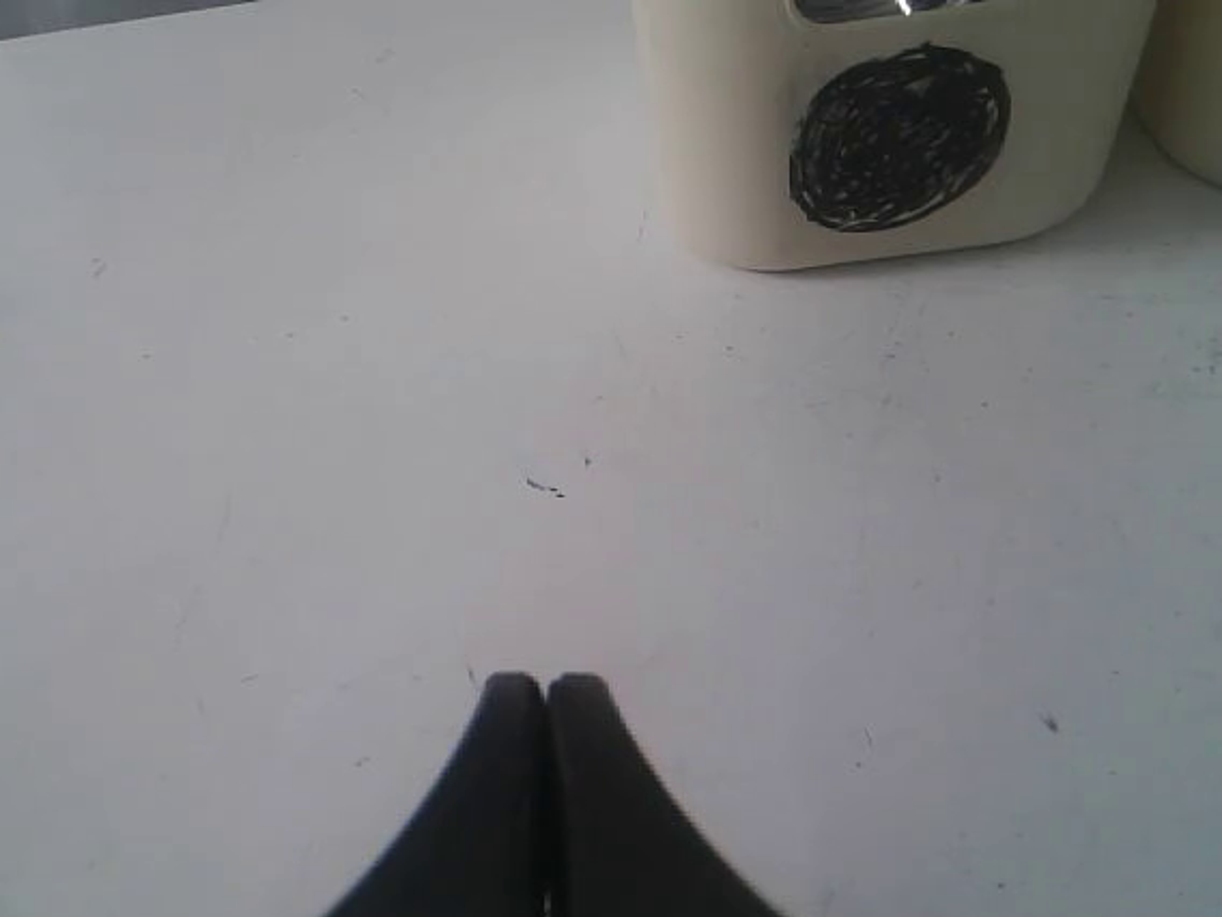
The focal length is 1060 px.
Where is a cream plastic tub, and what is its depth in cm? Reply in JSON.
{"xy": [956, 128], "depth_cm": 32.7}
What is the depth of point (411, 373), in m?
0.37
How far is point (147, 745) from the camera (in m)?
0.27
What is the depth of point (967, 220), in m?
0.35
